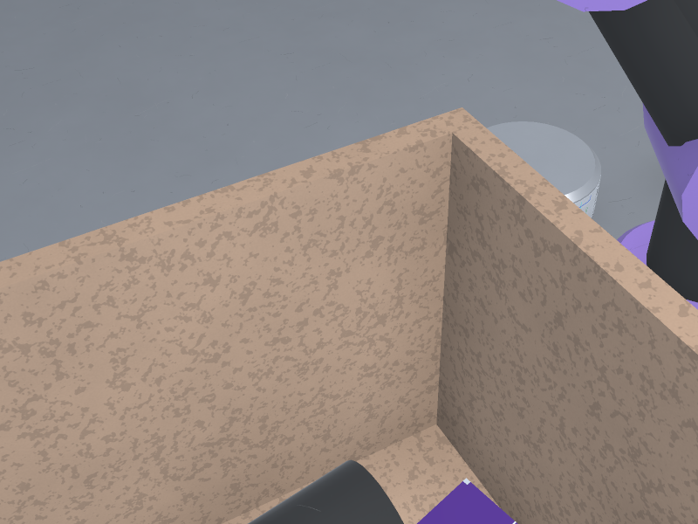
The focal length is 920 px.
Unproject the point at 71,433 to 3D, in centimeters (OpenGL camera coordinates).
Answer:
(-9.8, -6.1, -32.6)

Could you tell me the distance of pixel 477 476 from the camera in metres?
0.416

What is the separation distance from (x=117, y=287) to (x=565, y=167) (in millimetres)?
317

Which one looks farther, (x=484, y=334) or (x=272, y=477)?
(x=272, y=477)

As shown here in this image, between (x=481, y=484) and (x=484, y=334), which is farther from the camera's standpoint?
(x=481, y=484)

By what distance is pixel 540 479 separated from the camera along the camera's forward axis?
1.180 feet

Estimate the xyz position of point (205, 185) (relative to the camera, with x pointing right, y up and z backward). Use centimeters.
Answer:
(-9.2, 4.9, -58.9)

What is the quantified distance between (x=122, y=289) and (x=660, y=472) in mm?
178

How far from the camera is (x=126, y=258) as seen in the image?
0.291 m

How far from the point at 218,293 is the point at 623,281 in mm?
135

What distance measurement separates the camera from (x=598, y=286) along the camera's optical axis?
279mm

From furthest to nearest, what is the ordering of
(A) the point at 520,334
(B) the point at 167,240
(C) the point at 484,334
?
1. (C) the point at 484,334
2. (A) the point at 520,334
3. (B) the point at 167,240

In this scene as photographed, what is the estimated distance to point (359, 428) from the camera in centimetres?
41.1

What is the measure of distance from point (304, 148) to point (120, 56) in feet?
0.639

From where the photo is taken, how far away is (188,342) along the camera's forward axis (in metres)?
0.327

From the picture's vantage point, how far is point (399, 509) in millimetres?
406

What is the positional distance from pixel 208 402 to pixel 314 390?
48 millimetres

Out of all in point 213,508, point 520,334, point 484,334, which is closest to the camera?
point 520,334

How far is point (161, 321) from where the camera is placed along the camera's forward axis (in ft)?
1.032

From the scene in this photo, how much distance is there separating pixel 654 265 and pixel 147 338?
0.869 ft

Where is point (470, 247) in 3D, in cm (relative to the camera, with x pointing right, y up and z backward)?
(4.6, 0.5, -34.5)

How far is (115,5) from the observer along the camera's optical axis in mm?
777
